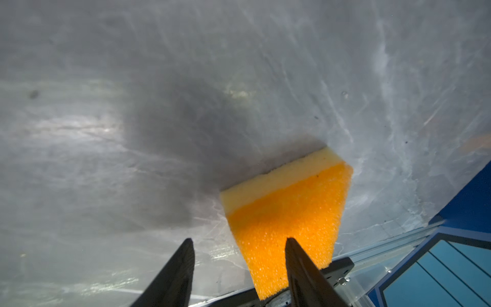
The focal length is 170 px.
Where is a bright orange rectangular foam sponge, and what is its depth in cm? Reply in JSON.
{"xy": [289, 203], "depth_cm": 9.1}
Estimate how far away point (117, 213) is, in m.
0.08
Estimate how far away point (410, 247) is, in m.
0.32
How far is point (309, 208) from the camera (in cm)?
9.8
